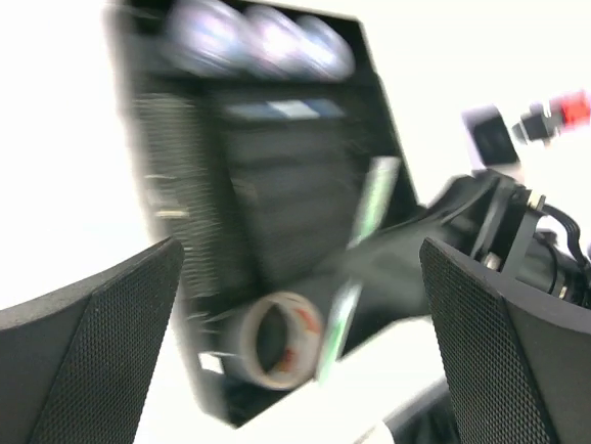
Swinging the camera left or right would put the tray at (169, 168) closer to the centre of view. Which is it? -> Left
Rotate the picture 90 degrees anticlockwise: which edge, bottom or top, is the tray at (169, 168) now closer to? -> Bottom
